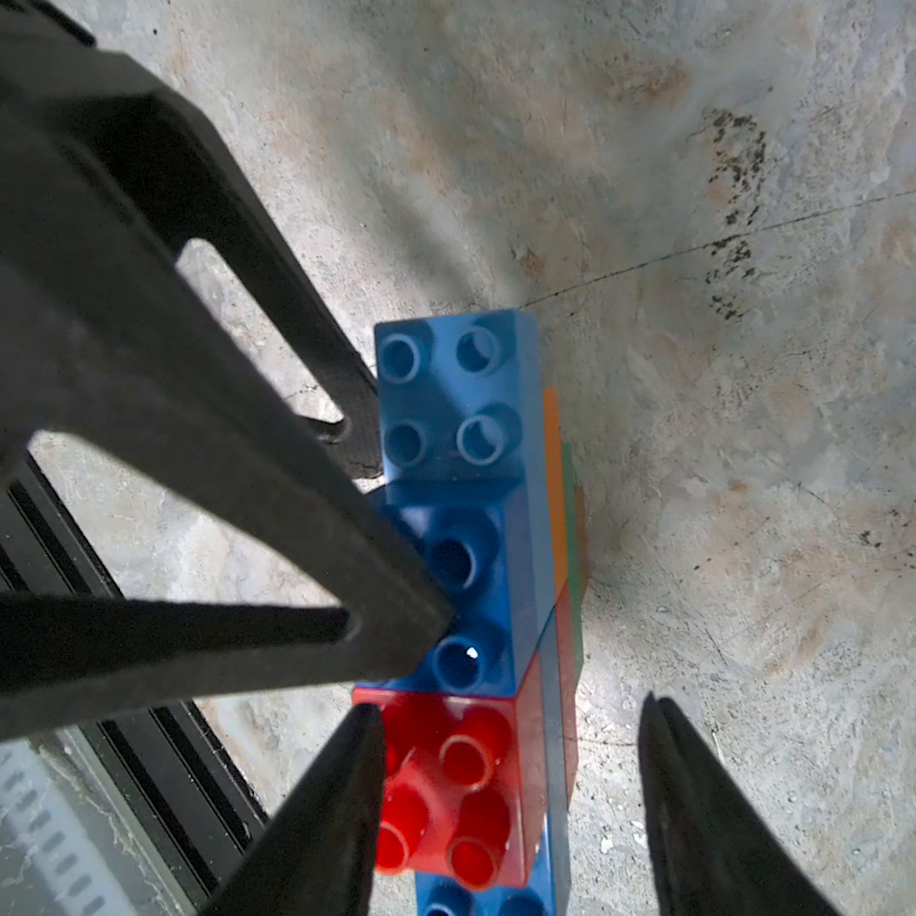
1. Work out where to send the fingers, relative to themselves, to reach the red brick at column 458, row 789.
left by 7 mm, down by 10 mm, back by 3 mm
